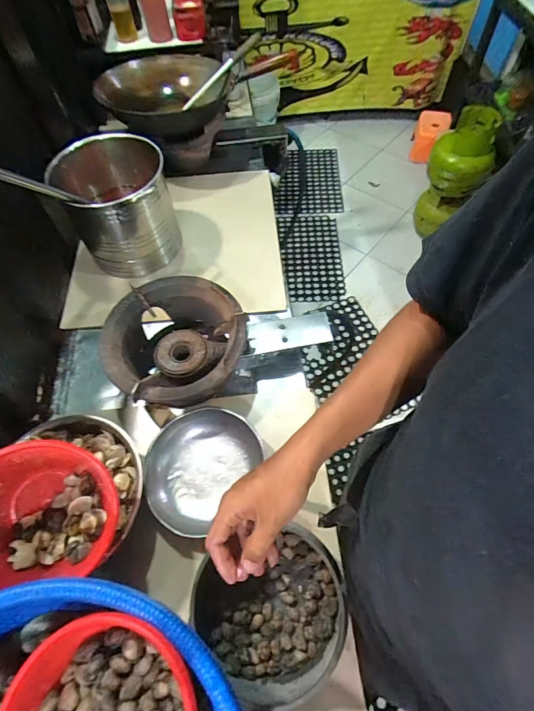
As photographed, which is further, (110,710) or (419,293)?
(110,710)

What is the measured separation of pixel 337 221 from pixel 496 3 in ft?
3.491

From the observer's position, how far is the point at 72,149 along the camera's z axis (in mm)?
917

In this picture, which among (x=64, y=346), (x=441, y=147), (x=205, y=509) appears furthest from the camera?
(x=441, y=147)

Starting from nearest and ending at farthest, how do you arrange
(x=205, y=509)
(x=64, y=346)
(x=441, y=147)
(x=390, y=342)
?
(x=390, y=342), (x=205, y=509), (x=64, y=346), (x=441, y=147)

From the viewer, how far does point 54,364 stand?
964mm

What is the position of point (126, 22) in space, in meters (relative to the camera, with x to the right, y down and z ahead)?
(-0.531, -1.261, 1.429)

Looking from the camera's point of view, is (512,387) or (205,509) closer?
(512,387)

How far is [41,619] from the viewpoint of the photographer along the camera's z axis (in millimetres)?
530

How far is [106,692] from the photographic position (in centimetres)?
43.0

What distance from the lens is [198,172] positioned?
1.357 meters

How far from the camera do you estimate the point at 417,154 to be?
237.1 centimetres

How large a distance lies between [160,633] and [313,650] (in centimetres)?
33.7

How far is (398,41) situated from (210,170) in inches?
66.99

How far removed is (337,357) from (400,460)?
1.349 meters

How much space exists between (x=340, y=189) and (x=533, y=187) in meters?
2.250

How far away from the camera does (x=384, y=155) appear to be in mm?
2458

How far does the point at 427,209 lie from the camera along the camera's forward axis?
6.219 feet

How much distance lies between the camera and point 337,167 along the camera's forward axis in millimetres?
2302

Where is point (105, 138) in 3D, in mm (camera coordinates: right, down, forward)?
(-416, -558, 971)

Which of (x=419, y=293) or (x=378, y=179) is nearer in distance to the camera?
(x=419, y=293)

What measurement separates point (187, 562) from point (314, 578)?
243 mm

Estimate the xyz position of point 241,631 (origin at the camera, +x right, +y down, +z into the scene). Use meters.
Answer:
(-0.044, 0.471, 0.643)
